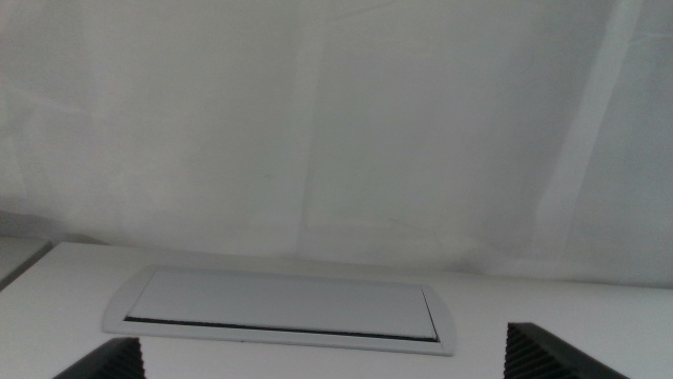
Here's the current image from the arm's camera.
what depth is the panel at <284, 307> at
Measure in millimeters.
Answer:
Close to 482 millimeters.
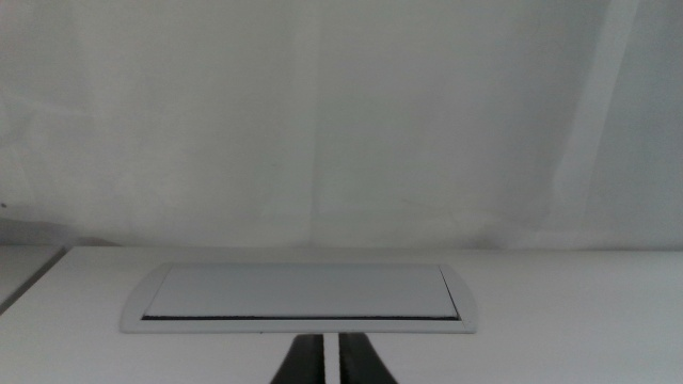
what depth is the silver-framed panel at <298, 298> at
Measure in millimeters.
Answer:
Close to 481 millimeters.
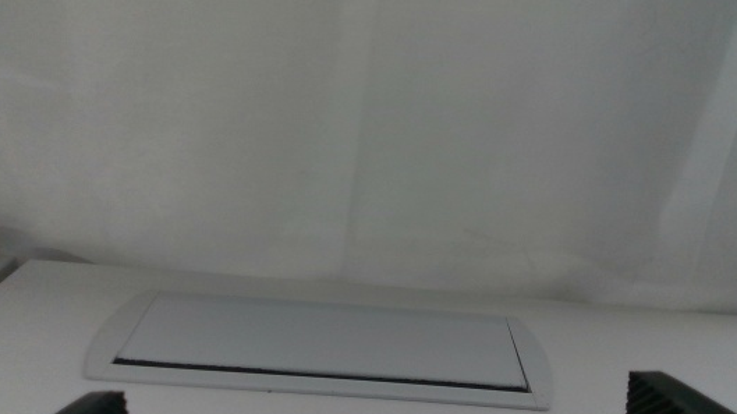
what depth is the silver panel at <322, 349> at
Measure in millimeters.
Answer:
Close to 483 millimeters.
